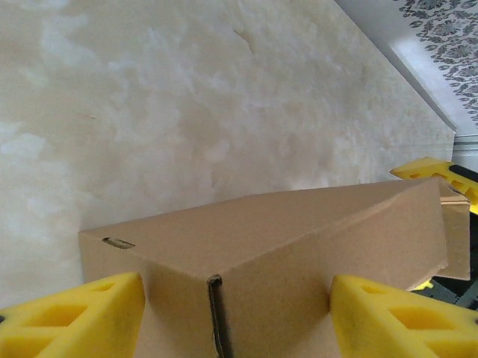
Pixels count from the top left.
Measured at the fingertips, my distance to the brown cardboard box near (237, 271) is 2 cm.
